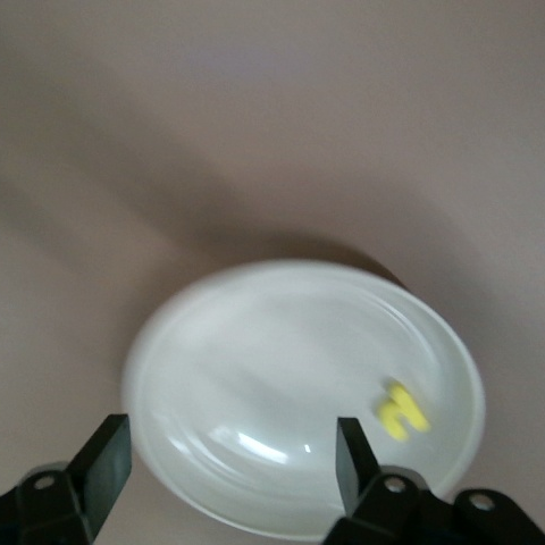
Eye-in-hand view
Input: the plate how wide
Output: 19.9 cm.
